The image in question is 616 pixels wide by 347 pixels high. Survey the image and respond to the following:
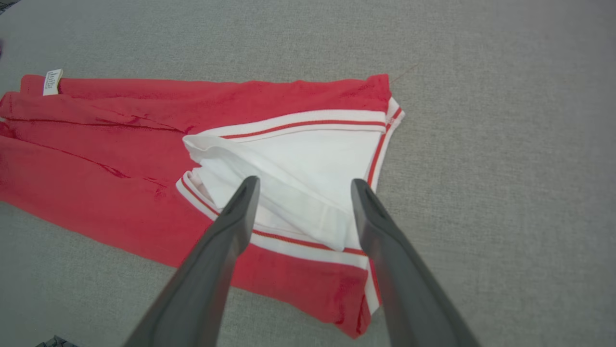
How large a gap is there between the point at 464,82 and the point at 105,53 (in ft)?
1.294

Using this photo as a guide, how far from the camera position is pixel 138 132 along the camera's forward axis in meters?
0.222

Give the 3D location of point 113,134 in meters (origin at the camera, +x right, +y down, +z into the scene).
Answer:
(-0.190, -0.036, 0.226)

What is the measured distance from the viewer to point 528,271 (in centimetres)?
15.3

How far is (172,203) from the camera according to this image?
0.189 m

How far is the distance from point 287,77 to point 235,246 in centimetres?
18.3

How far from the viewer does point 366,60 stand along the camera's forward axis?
0.716 feet

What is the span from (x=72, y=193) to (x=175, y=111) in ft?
0.402

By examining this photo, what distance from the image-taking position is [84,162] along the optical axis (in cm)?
21.6

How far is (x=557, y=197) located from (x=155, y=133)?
0.334 metres

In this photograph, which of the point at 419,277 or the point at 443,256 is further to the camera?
the point at 443,256

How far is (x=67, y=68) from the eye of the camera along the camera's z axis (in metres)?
0.278

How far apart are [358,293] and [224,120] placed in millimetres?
167

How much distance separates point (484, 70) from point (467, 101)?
0.130ft

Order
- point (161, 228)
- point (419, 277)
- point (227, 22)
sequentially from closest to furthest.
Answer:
point (419, 277)
point (161, 228)
point (227, 22)

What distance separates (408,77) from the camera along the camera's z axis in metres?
0.207

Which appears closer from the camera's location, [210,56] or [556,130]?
[556,130]

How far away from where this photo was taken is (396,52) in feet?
0.715

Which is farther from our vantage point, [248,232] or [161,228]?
[161,228]

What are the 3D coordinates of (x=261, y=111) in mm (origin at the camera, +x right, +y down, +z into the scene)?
(-38, -49, 196)

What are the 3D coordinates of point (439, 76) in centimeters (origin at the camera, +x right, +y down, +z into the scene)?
(11.7, -8.3, 20.4)

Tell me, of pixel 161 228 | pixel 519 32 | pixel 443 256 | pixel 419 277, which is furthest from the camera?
pixel 519 32

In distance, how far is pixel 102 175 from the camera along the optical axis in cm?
20.7
